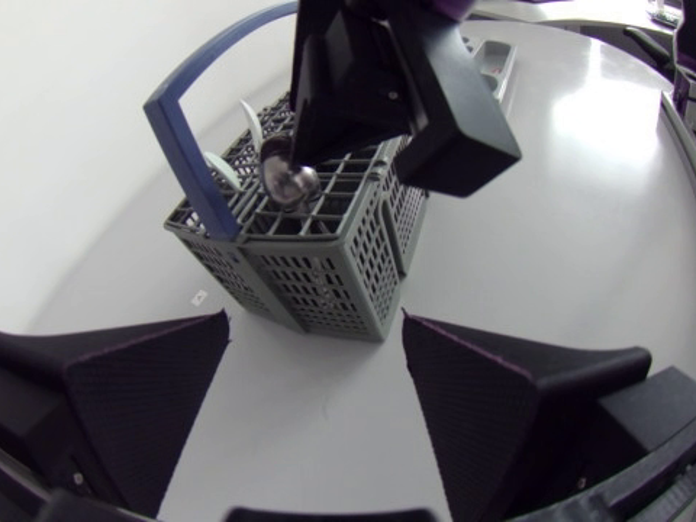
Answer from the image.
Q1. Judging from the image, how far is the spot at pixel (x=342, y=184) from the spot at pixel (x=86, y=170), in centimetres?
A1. Estimated: 57.2 centimetres.

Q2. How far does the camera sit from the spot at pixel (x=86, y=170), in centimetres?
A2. About 45.5 centimetres from the camera.

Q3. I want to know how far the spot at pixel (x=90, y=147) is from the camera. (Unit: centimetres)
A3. Estimated at 44.9 centimetres.

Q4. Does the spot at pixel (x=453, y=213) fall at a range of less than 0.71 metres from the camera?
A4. Yep.

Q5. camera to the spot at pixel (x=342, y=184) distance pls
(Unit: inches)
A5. I'd say 7.0 inches.

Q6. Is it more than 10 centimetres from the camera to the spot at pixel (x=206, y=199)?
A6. Yep.

